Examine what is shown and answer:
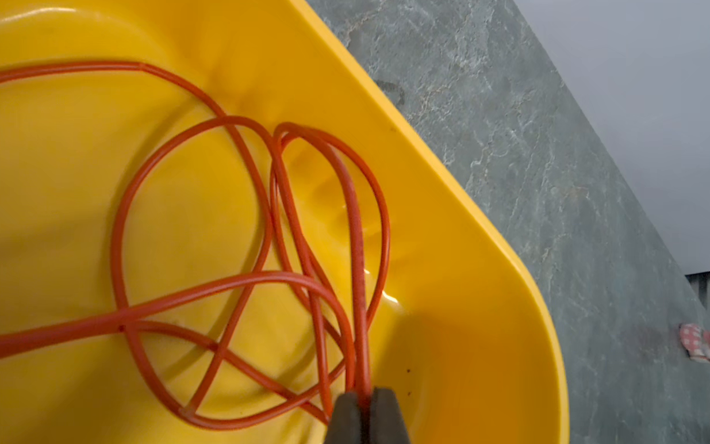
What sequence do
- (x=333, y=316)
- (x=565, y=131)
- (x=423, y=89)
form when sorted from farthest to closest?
(x=565, y=131)
(x=423, y=89)
(x=333, y=316)

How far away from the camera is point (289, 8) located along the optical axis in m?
0.120

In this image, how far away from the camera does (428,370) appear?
18.1 cm

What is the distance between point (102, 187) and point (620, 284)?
1.217 ft

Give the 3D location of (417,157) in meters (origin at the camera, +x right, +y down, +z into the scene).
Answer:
(0.022, -0.021, 0.135)

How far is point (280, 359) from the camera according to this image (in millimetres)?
154

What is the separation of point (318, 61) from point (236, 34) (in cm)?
3.3

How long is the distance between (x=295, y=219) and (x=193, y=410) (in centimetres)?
7.0

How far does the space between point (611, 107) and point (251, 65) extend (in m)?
0.407

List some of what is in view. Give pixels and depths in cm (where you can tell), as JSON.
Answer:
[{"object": "yellow bin", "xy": [336, 53], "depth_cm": 12.3}, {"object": "separate red-orange cable", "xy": [359, 238]}]

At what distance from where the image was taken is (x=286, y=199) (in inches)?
6.14

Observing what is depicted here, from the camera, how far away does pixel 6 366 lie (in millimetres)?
111

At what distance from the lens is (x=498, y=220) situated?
0.259m

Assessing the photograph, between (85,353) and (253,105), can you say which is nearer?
(85,353)

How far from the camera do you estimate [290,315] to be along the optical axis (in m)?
0.160

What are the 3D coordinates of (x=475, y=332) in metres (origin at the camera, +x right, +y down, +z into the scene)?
(0.051, 0.043, 0.168)

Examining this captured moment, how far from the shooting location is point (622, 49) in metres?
0.375

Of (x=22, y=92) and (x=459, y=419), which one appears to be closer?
(x=22, y=92)
